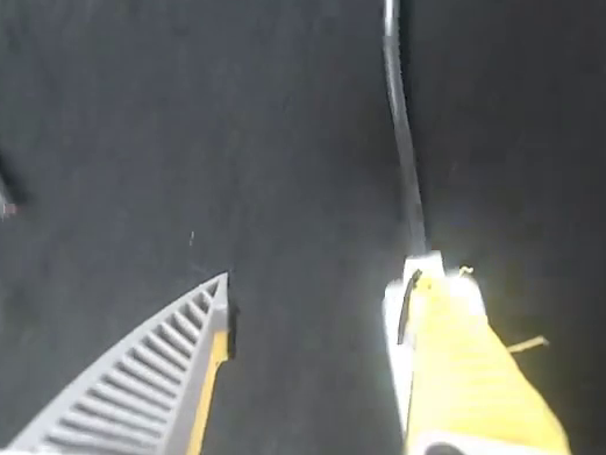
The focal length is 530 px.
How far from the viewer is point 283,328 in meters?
0.18

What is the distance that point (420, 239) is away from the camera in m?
0.17

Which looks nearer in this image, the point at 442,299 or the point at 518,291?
the point at 442,299

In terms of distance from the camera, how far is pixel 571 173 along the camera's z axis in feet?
0.56

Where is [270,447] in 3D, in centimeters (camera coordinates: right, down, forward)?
(-1.1, 7.7, 18.7)

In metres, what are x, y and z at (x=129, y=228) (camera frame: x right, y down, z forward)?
(-0.059, 0.000, 0.179)

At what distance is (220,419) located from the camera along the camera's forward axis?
0.19 metres

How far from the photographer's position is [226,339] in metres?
0.12

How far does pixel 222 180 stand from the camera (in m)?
0.18

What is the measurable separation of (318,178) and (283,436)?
3.56 inches

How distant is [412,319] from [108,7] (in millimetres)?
138

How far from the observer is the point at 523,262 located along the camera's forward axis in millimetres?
175

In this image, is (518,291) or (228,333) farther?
(518,291)

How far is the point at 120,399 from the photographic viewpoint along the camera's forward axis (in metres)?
0.09

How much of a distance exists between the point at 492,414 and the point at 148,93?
0.462ft

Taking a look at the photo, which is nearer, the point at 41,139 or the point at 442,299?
the point at 442,299

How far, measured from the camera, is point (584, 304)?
176 mm

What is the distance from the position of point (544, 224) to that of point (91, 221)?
15.0cm

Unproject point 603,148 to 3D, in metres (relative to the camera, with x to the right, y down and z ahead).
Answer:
(0.094, -0.025, 0.169)

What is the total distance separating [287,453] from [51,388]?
8.7 centimetres

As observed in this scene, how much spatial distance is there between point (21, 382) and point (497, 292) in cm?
16.7
